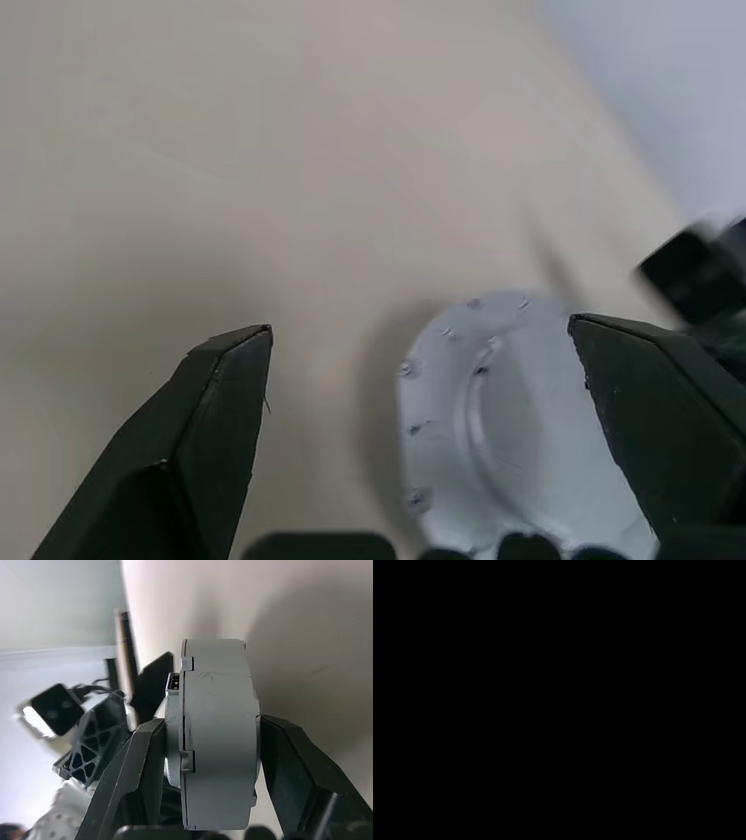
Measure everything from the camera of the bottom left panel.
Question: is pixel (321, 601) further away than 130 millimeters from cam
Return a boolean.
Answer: False

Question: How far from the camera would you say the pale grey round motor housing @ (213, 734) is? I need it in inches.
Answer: 3.2 inches.

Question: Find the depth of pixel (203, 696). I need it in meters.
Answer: 0.087 meters.

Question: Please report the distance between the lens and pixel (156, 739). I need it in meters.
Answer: 0.082 meters.

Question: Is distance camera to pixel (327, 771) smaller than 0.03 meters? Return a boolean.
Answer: False

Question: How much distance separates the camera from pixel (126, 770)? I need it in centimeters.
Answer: 6.6 centimeters.

